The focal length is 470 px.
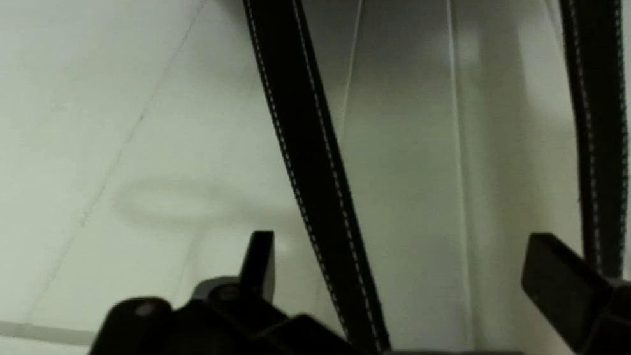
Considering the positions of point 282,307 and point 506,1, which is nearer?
point 282,307

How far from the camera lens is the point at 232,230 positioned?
0.297 metres

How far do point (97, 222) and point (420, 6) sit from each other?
13.20 inches

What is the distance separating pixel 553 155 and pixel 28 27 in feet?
1.708

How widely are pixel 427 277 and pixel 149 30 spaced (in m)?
0.371

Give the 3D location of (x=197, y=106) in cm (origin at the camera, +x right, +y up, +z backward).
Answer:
(-9.6, 5.8, -38.3)

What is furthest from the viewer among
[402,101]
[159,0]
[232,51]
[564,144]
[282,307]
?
[159,0]

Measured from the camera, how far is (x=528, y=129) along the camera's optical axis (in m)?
0.328

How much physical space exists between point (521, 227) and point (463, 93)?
12.8 centimetres

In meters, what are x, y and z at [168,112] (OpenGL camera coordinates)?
(-0.119, 0.052, -0.381)

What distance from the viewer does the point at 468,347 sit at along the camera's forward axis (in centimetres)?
23.2

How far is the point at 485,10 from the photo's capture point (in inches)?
16.93

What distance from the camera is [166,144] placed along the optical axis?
14.00 inches

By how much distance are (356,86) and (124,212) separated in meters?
0.199

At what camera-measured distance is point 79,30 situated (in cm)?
48.7

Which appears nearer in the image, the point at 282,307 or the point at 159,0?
the point at 282,307

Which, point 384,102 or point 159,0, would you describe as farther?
point 159,0

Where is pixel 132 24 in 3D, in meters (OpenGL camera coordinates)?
(-0.187, 0.156, -0.484)

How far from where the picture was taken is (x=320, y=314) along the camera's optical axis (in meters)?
0.256

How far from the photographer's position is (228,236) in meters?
0.296

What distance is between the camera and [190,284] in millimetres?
276

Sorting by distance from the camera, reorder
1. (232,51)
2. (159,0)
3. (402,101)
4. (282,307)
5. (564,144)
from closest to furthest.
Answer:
(282,307) → (564,144) → (402,101) → (232,51) → (159,0)

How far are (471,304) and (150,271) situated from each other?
189 millimetres
